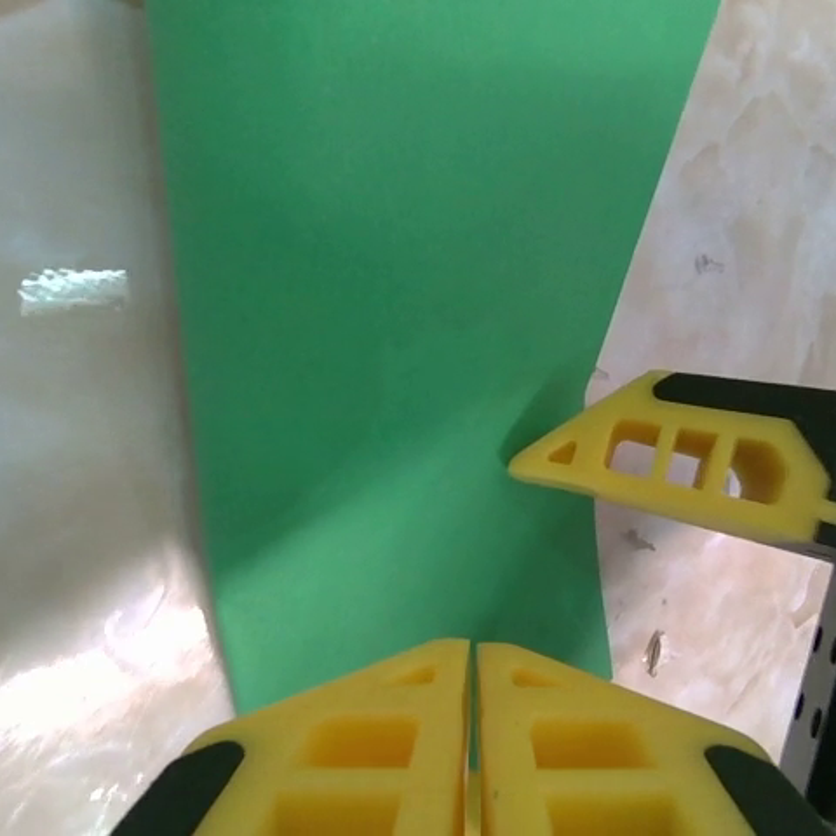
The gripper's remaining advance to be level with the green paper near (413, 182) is 6.3 cm.
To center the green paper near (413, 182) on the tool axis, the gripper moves 1.2 cm to the left and 5.7 cm up.
